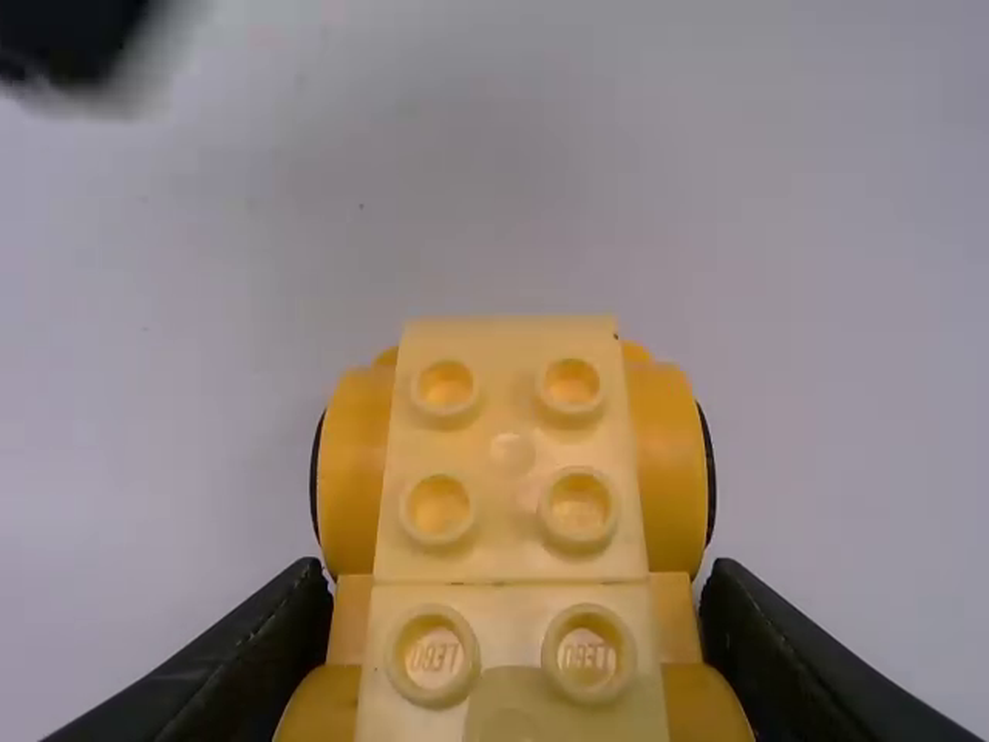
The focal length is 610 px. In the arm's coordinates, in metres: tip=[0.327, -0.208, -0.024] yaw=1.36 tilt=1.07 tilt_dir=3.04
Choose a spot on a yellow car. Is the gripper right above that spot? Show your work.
Yellow car: at (516, 534)
Going straight down, the gripper lands at: (510, 595)
Offset right in the picture: about 0.006 m
Offset up in the picture: about -0.002 m
Picture right, in the arm's axes = (cos(yaw), sin(yaw)) = (cos(1.36), sin(1.36)) = (0.209, 0.978)
Picture up, in the arm's axes = (-sin(yaw), cos(yaw)) = (-0.978, 0.209)
Move = offset right * picture right + offset up * picture up = 0.006 * (0.209, 0.978) + (-0.002) * (-0.978, 0.209) = (0.003, 0.005) m
Target = tip + move = (0.327, -0.208) + (0.003, 0.005) = (0.330, -0.203) m
Distance to move = sqrt(0.003^2 + 0.005^2) = 0.006 m
Lined up (within 0.02 m)? 0.006 < 0.02, so yes
